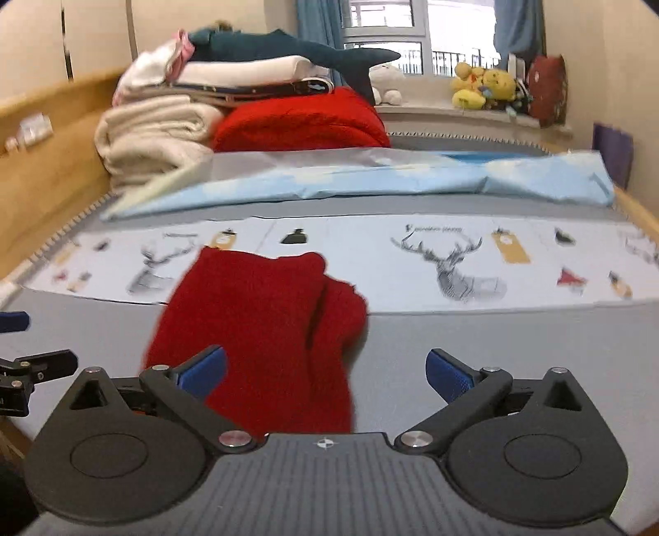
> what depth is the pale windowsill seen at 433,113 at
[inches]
The pale windowsill seen at 433,113 sits about 46.3 in away.
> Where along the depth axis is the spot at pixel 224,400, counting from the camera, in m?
I'd estimate 0.259 m.
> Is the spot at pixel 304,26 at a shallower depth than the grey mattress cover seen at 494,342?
no
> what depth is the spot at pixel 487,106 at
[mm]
The camera is 1151 mm from the spot at pixel 487,106.
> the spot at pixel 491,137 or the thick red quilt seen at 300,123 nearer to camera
The thick red quilt seen at 300,123 is nearer the lens.
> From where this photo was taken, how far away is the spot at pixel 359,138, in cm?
Around 84.2 cm.
